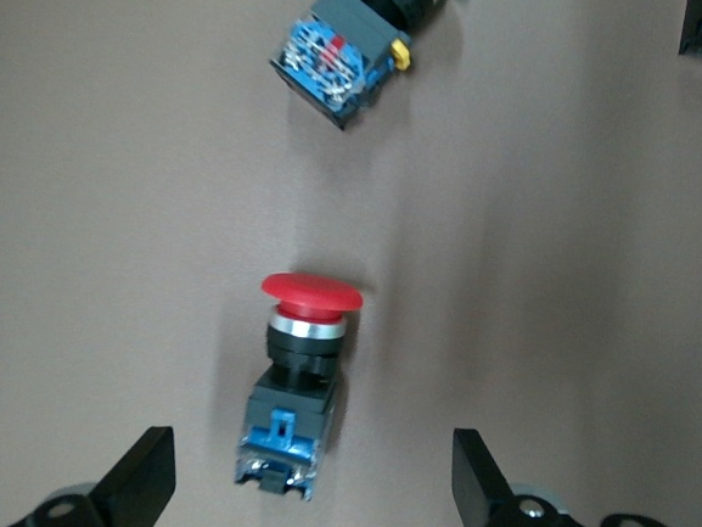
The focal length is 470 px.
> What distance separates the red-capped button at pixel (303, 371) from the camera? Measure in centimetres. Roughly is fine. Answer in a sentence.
In this image, the depth of the red-capped button at pixel (303, 371) is roughly 17 centimetres.
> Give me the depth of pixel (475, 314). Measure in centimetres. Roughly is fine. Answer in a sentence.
The distance between the lens and pixel (475, 314) is 20 centimetres.
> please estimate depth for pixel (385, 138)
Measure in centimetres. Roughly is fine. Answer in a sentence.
The camera sees pixel (385, 138) at a depth of 20 centimetres.
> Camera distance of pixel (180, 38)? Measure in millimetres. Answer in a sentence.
Pixel (180, 38) lies at roughly 211 millimetres from the camera.
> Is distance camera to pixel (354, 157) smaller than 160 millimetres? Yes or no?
no
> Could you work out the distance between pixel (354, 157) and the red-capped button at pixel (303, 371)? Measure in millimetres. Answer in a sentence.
Pixel (354, 157) and the red-capped button at pixel (303, 371) sit about 93 millimetres from each other.
